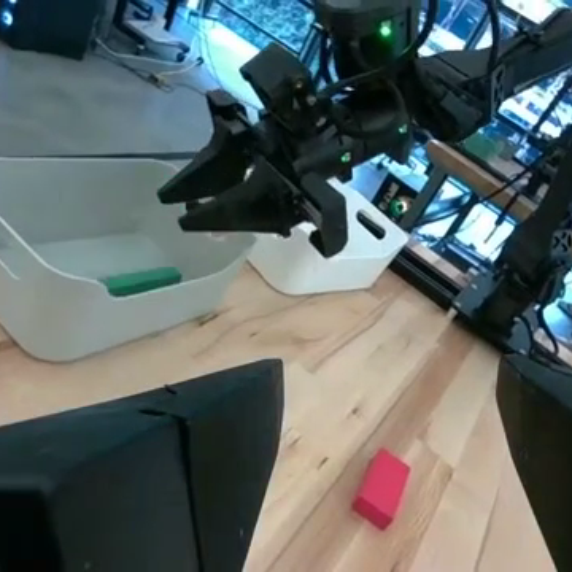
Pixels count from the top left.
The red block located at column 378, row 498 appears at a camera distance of 380 millimeters.
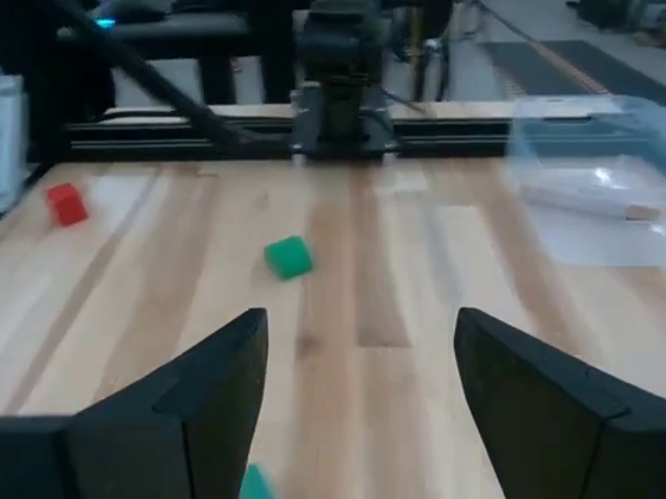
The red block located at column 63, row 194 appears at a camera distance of 446 millimeters.
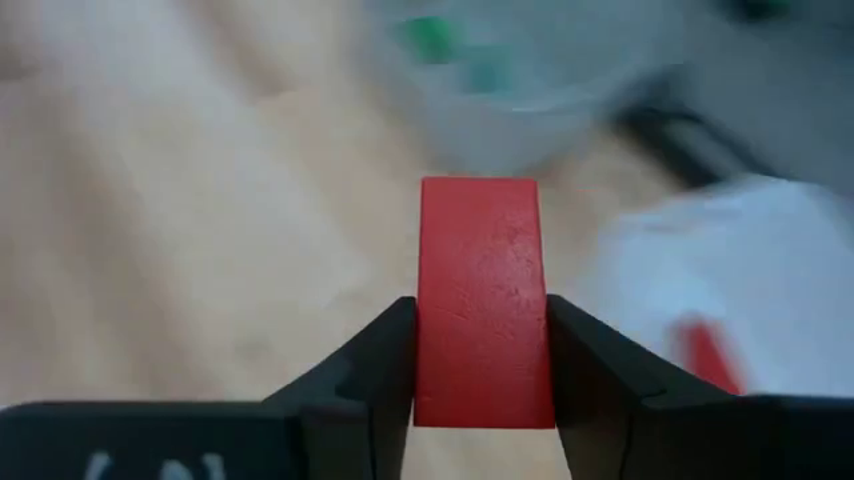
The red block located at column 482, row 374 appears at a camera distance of 91 millimeters.
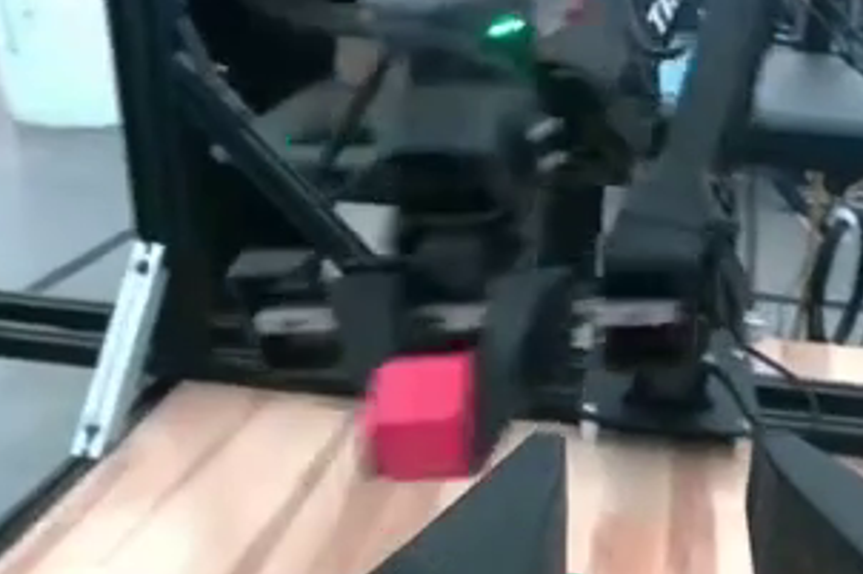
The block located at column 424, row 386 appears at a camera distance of 317 millimeters.
